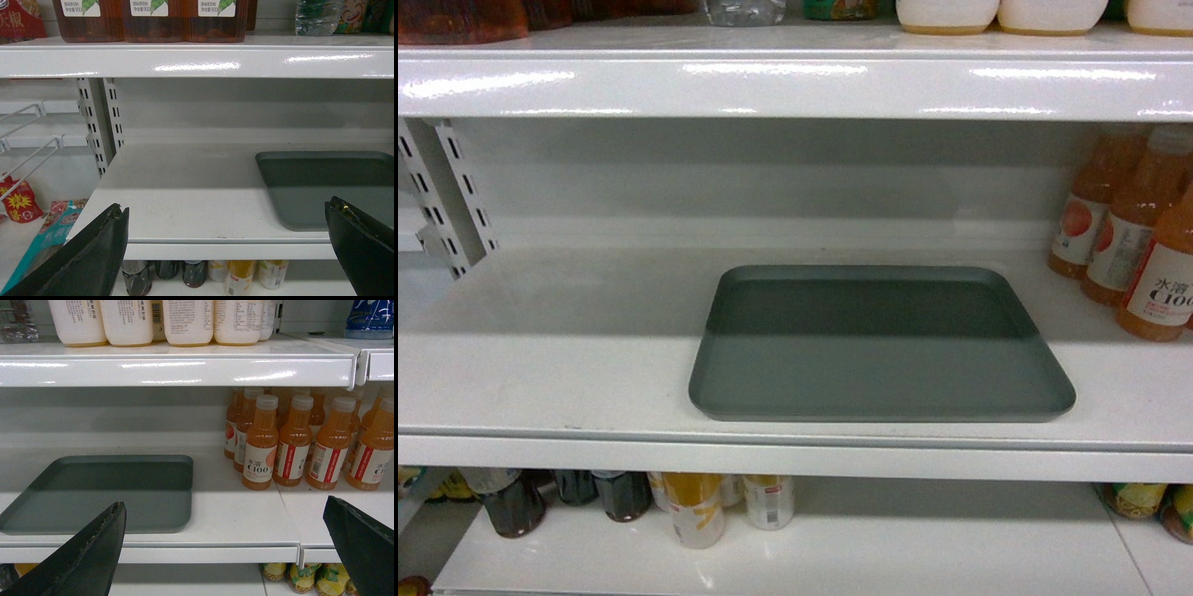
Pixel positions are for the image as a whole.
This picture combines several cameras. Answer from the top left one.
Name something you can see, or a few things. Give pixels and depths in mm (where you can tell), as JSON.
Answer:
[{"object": "silver tray", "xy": [332, 185]}, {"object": "shelf", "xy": [184, 185], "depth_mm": 531}]

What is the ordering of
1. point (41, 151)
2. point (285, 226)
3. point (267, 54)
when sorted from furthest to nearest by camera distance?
1. point (41, 151)
2. point (285, 226)
3. point (267, 54)

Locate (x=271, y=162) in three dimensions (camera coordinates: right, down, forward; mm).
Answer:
(170, 22, 604)

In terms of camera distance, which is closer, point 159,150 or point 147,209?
point 147,209

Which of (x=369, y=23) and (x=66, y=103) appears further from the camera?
(x=66, y=103)

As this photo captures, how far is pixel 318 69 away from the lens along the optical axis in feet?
0.878

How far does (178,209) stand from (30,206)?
21.17 inches

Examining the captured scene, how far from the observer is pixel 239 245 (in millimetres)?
397

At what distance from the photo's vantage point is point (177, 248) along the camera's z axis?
399 mm

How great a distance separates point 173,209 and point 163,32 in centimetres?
30.5

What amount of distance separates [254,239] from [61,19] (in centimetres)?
39.7

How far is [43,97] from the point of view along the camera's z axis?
61.4 centimetres

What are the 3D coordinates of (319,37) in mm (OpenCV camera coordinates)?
(168, -164, 351)

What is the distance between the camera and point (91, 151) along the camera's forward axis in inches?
27.94

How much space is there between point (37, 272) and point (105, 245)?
0.021 metres

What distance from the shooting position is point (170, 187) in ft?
1.730

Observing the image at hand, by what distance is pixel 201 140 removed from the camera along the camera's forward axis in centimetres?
69.2

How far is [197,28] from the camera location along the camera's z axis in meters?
0.287
